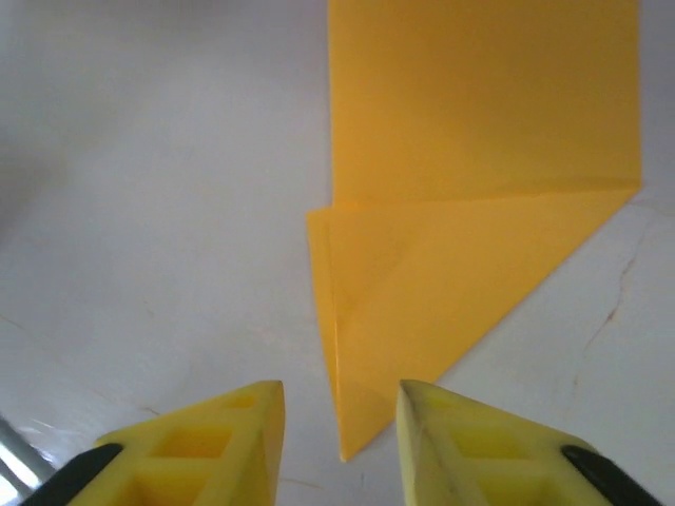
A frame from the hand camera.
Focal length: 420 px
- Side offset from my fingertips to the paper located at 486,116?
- 4.9 centimetres right
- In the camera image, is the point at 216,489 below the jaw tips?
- yes
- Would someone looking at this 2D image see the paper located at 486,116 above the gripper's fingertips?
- yes
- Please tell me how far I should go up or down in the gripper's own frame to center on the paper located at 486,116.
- 5.1 centimetres up
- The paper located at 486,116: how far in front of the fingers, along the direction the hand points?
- around 7.7 centimetres
